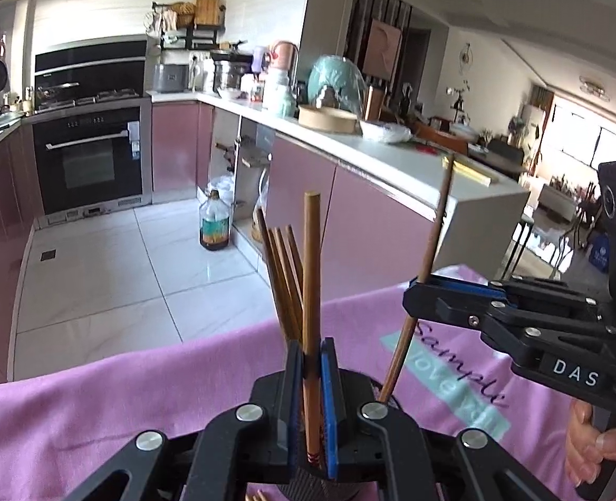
1. depth from camera for the surface at <535, 48>
(Unit: cm) Roughly is fine.
The camera sees the surface at <535, 48> at a depth of 316 centimetres.
2. What's the range from the camera to the surface at <378, 9> (cm)? Roughly is fine.
The surface at <378, 9> has a depth from the camera of 294 centimetres.
3. Of the surface at <255, 367> and the surface at <407, 91>, which has the smaller depth?
Of the surface at <407, 91> and the surface at <255, 367>, the one nearer the lens is the surface at <255, 367>.
4. Tell me which of the surface at <396, 159> and the surface at <474, 369> is more distant from the lens.
From the camera's viewpoint, the farther of the surface at <396, 159> and the surface at <474, 369> is the surface at <396, 159>.
5. Could you tell me how far apart the surface at <255, 367> and the surface at <407, 91> really are (cm)? Roughly is fine.
Measured point to point, the surface at <255, 367> and the surface at <407, 91> are 273 centimetres apart.
6. What depth would a depth sensor at the camera report for the surface at <126, 433> (cm)? Roughly is fine.
The surface at <126, 433> has a depth from the camera of 23 centimetres.
